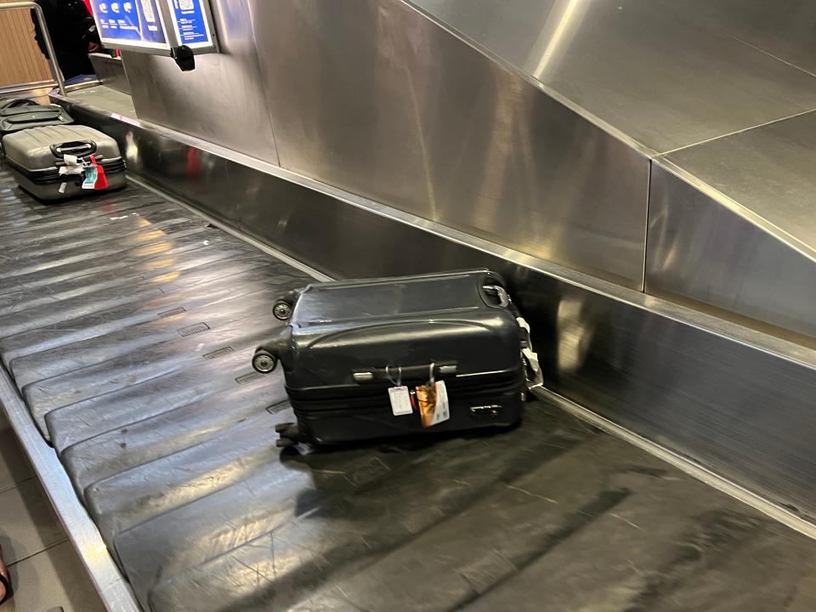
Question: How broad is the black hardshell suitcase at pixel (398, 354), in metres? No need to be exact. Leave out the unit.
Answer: 0.4

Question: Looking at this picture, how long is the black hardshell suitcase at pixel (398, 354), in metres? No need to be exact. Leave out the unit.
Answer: 0.6

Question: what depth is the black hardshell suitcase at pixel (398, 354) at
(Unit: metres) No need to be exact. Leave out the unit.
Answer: 2.3

